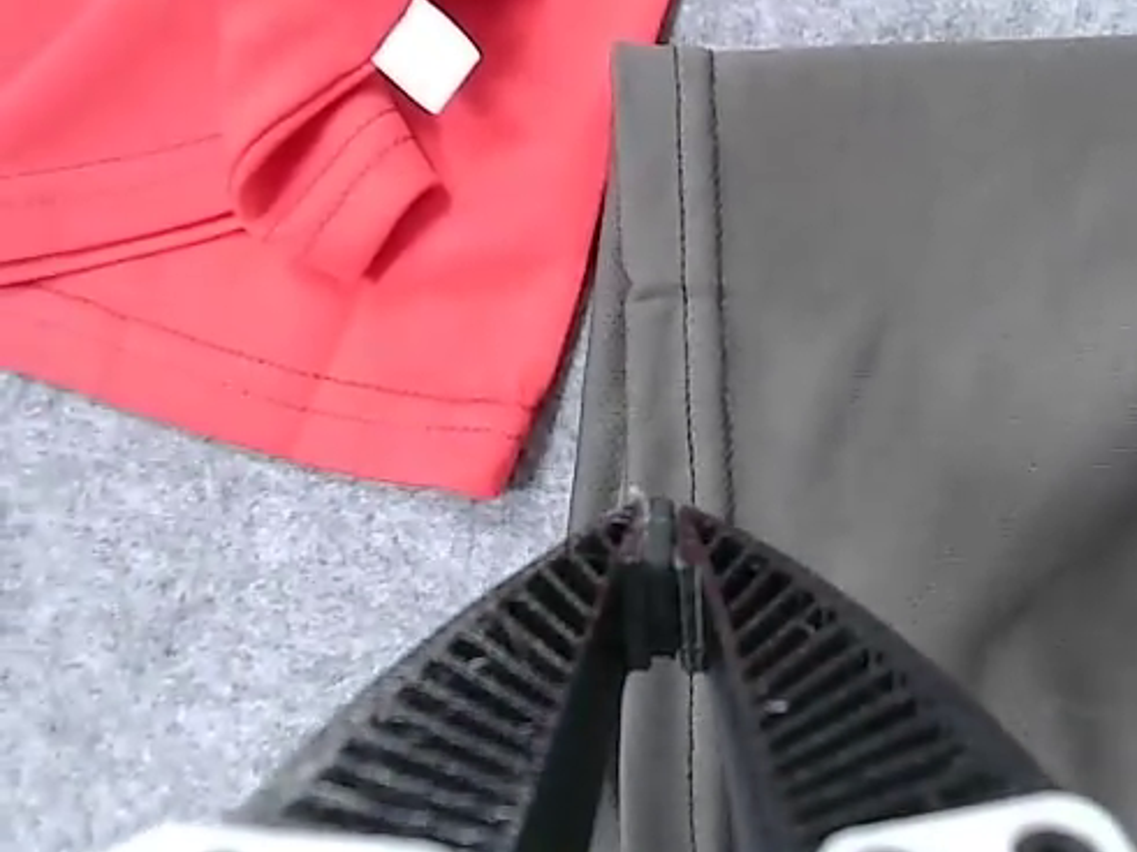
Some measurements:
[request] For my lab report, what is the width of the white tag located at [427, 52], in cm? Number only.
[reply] 1.6
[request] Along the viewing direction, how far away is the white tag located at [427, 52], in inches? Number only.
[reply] 7.8
